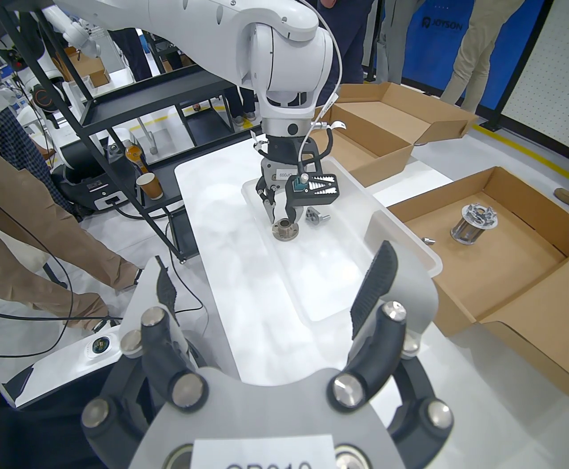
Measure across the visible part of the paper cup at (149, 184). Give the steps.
True size: about 11.6 cm
Edge pixels: (141, 175), (161, 196)
Apparent size = sqrt((161 - 141)^2 + (196 - 175)^2) = 29 px
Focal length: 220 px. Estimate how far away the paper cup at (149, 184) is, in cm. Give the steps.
Distance from the camera = focal length * true size / apparent size = 220 * 11.6 / 29 = 88.0 cm
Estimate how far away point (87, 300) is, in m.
0.929
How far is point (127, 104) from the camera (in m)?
0.697
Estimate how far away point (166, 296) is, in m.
0.095
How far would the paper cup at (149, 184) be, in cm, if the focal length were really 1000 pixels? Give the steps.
Distance from the camera = focal length * true size / apparent size = 1000 * 11.6 / 29 = 400.0 cm
